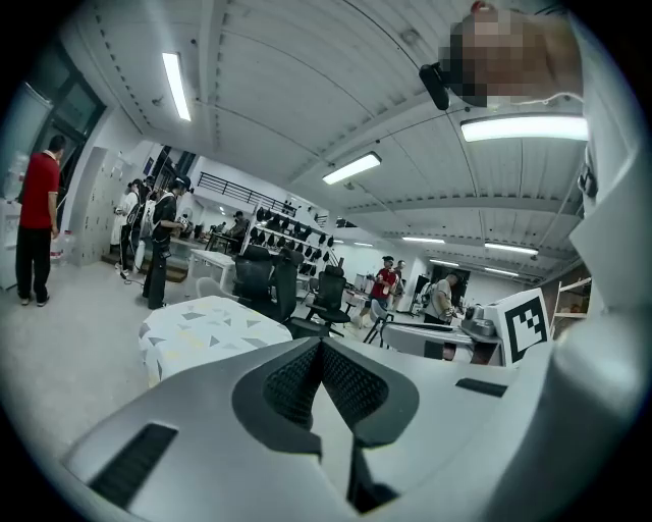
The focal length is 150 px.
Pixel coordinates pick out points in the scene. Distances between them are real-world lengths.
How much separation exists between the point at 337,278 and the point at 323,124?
2.370 metres

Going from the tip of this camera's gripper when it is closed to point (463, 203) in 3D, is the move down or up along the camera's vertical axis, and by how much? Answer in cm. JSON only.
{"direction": "up", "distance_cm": 103.7}

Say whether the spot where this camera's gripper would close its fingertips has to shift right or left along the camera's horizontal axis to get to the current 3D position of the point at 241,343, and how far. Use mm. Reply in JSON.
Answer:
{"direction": "left", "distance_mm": 373}

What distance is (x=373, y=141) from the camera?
1.755 meters

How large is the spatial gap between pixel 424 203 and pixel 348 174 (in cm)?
171.7

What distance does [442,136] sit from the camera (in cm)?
124.4

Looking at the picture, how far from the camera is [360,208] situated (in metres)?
4.202

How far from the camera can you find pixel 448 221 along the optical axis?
3087mm

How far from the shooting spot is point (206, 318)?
0.630 metres

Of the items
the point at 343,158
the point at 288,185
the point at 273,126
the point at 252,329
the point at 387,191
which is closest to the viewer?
the point at 252,329

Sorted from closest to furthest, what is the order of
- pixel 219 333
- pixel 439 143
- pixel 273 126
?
pixel 219 333, pixel 439 143, pixel 273 126

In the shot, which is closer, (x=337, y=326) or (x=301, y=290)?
(x=337, y=326)

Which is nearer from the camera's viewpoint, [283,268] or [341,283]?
[283,268]

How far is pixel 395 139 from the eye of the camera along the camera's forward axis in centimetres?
159.1

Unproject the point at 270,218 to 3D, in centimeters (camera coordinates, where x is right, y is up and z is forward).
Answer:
(-113.4, 85.2, 306.2)

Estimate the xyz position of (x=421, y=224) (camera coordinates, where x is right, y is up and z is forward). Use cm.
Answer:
(269.2, 97.0, 384.9)

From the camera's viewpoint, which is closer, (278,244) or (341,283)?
(341,283)

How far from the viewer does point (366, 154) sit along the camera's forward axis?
166.1cm

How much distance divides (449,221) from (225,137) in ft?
17.027

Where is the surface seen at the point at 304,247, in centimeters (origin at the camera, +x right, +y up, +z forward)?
(-48.7, 28.8, 358.3)

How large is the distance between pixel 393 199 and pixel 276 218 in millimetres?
2605

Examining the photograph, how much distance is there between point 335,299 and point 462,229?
3668mm

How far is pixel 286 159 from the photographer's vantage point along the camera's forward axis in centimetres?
277.8

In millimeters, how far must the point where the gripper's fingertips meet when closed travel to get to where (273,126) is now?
2845

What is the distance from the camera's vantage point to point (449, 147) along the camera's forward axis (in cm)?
133.7

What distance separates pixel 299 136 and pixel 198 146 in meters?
2.357

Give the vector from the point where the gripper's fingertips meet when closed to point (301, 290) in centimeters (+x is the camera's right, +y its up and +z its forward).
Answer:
(-63.4, -75.2, 386.8)
